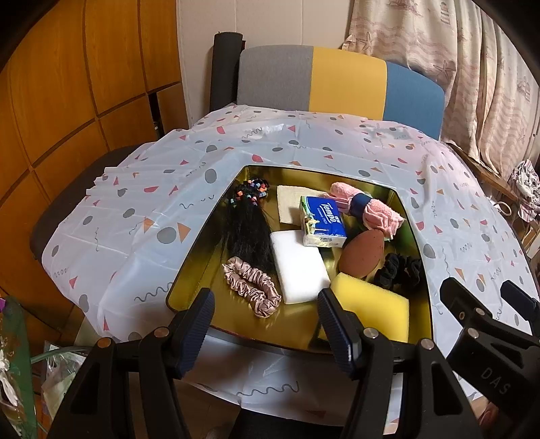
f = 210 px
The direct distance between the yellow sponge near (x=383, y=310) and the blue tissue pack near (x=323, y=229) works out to 11.9 centimetres.
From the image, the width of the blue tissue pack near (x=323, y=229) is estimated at 5.5 centimetres.
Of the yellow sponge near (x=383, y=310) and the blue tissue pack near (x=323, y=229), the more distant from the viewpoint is the blue tissue pack.
